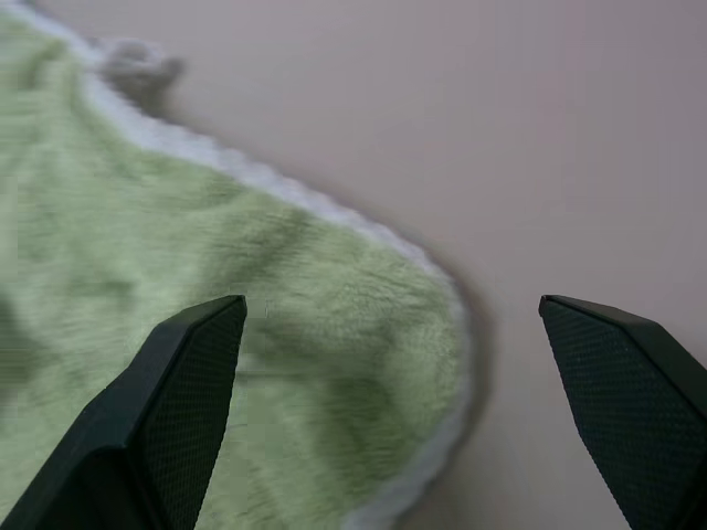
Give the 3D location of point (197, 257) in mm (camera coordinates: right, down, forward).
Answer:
(-39, -2, 114)

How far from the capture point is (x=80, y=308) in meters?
0.125

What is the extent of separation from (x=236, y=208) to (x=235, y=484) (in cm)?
7.2

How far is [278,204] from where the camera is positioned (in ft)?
0.397

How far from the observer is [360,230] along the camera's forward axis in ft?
0.390

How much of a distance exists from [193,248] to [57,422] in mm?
66

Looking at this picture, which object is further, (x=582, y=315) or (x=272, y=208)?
(x=272, y=208)

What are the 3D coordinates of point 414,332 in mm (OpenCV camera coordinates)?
(17, 17, 109)

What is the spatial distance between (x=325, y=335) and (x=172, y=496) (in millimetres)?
55

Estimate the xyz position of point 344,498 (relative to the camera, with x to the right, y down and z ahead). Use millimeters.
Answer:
(-1, 57, 105)

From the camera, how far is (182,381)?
0.067 meters

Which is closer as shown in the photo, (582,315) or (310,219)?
(582,315)

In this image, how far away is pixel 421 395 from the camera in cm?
10.9

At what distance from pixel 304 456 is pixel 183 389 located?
0.162 feet

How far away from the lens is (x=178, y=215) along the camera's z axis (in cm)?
12.3

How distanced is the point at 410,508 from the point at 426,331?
4.4 centimetres

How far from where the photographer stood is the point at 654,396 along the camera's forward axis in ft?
0.216

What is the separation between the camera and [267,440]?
10.9cm

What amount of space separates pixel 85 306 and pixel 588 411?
0.131m

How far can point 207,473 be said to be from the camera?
7.8 cm
